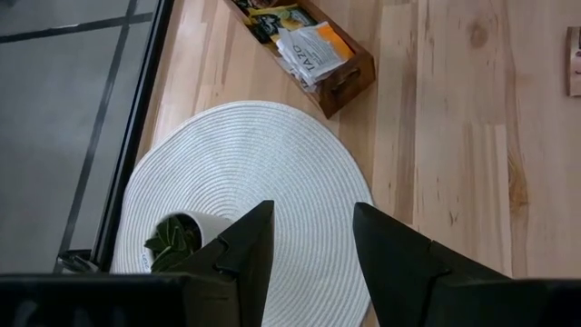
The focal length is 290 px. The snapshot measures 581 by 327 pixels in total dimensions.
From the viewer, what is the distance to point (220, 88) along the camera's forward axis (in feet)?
1.45

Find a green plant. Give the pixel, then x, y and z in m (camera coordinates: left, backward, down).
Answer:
(177, 244), at (0.118, -0.301, 0.081)

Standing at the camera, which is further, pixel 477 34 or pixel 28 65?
pixel 28 65

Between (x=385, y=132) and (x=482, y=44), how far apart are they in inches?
5.74

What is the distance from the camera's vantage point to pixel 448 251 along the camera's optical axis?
70mm

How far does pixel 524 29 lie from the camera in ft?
1.05

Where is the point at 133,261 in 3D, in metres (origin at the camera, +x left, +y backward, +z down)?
(0.222, -0.408, 0.133)

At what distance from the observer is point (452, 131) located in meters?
0.32

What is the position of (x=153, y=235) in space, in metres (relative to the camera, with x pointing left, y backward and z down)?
(0.149, -0.315, 0.075)

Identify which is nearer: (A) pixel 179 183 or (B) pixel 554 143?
(B) pixel 554 143

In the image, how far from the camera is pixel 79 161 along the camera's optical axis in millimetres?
1768

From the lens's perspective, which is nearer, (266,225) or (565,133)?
(266,225)

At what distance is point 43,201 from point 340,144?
2.14 metres

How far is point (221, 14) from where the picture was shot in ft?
1.57

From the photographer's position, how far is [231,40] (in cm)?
45.8

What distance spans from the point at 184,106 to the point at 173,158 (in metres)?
0.08

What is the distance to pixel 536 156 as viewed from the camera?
0.944 ft

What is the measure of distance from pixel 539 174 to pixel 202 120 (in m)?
0.41
